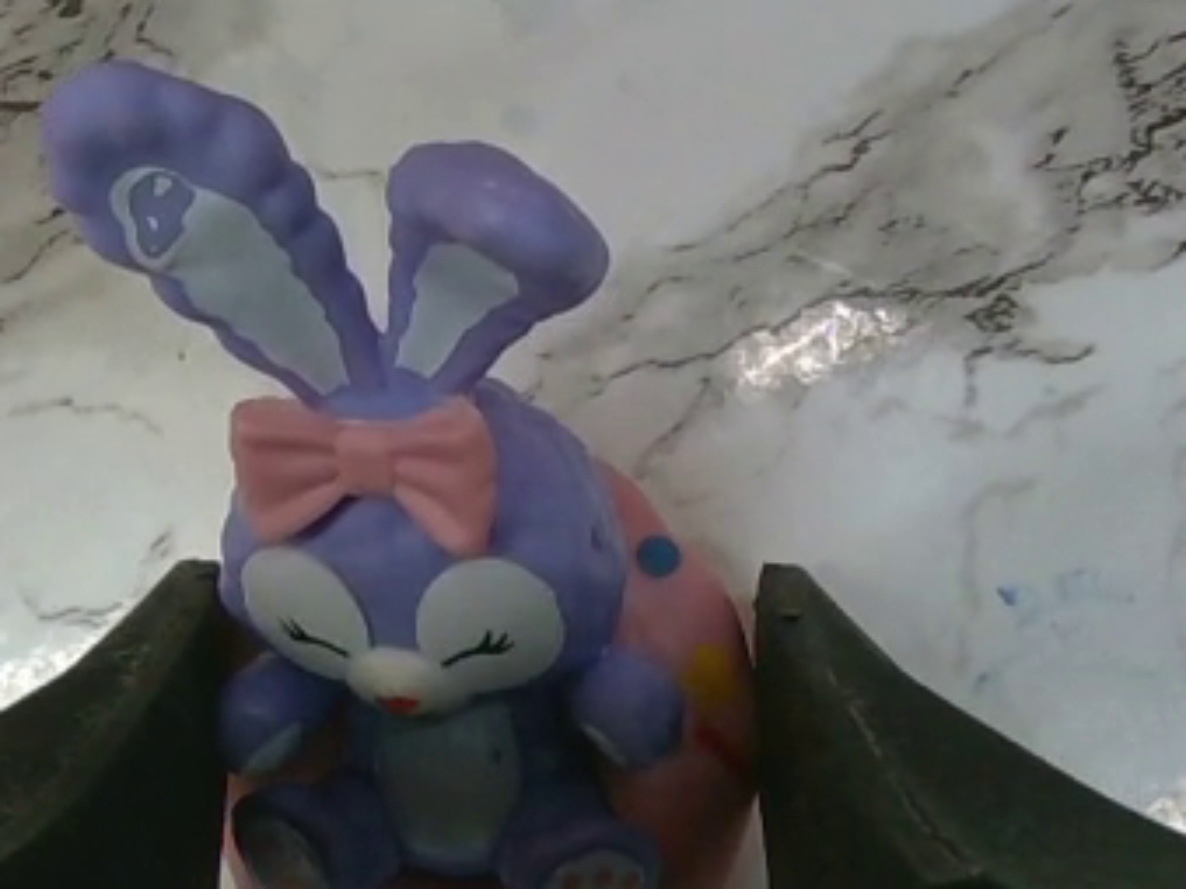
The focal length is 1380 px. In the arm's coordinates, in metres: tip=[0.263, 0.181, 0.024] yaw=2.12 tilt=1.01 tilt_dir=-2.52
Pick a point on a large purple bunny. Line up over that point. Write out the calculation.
Large purple bunny: at (421, 540)
Going straight down, the gripper lands at: (510, 608)
Gap right in the picture ≈ -0.001 m
Gap up in the picture ≈ 0.005 m
Picture right, in the arm's axes = (cos(yaw), sin(yaw)) = (cos(2.12), sin(2.12)) = (-0.522, 0.853)
Picture up, in the arm's axes = (-sin(yaw), cos(yaw)) = (-0.853, -0.522)
Move = gap right × picture right + gap up × picture up = -0.001 × (-0.522, 0.853) + 0.005 × (-0.853, -0.522) = (-0.004, -0.003) m
Target = tip + move = (0.263, 0.181) + (-0.004, -0.003) = (0.259, 0.178) m
Length of the move = √((-0.004)² + (-0.003)²) = 0.005 m
Already lined up (within 0.02 m)? 0.005 < 0.02, so yes
